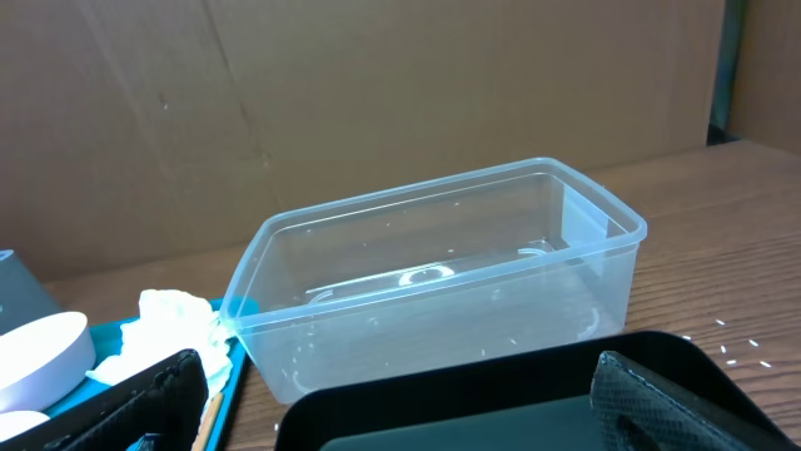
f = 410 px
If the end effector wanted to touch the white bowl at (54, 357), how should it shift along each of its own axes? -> Left: 306 millimetres, down: 186 millimetres, forward: 202 millimetres
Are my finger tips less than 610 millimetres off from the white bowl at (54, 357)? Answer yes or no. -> Yes
